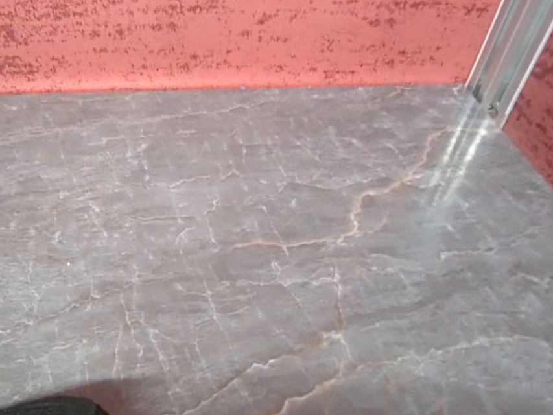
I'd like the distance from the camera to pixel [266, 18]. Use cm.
41.8 centimeters

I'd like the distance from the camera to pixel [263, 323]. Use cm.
22.9 centimeters

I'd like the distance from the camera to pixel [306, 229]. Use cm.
28.7 centimeters

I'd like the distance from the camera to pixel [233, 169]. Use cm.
32.4 centimeters

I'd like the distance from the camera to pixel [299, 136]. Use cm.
36.4 centimeters

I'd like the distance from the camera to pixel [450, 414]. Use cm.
21.0 centimeters

